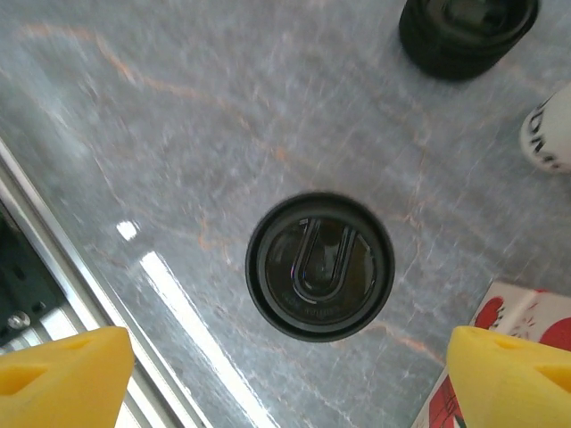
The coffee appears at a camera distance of 196 mm.
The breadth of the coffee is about 87 mm.
